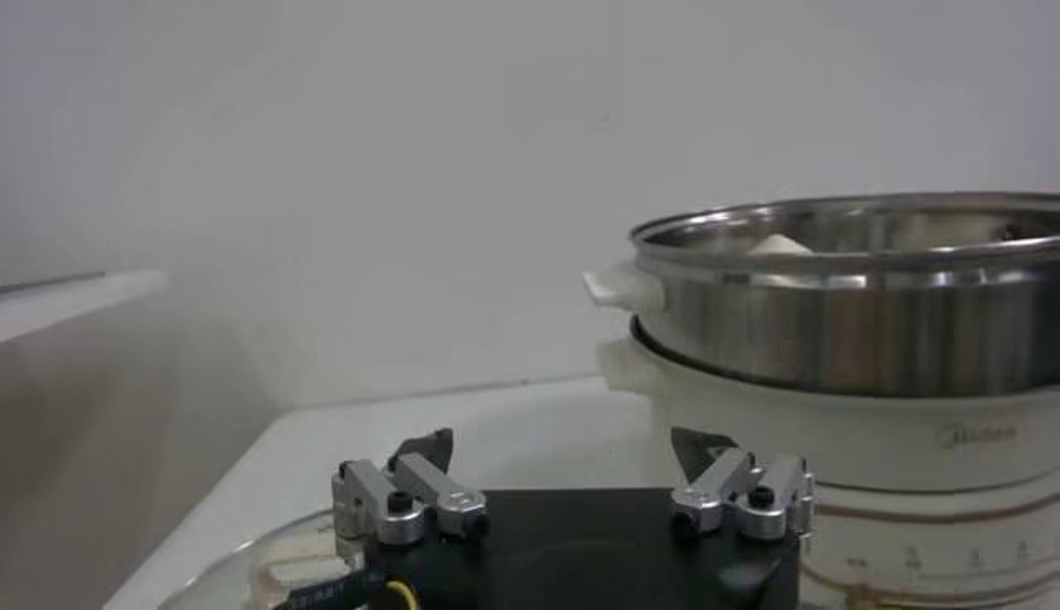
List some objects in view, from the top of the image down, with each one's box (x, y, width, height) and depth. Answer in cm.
stainless steel steamer pot: [586, 192, 474, 206], 24.5 cm
white electric cooker: [586, 192, 474, 416], 25.7 cm
white food item: [749, 234, 64, 21], 44.4 cm
white shelf: [0, 270, 167, 71], 43.0 cm

